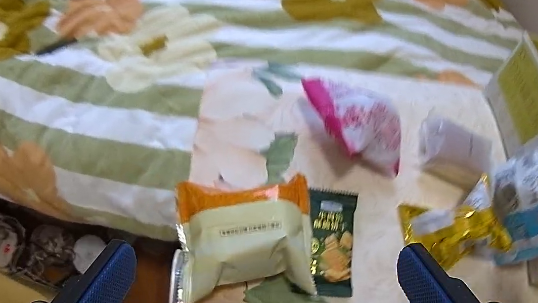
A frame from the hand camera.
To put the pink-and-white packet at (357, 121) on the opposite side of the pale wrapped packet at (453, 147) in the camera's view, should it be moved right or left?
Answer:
right
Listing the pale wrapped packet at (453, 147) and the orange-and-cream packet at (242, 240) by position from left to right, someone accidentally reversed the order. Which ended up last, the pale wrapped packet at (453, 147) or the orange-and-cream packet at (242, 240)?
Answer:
the orange-and-cream packet
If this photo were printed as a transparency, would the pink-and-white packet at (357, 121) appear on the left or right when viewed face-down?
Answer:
left
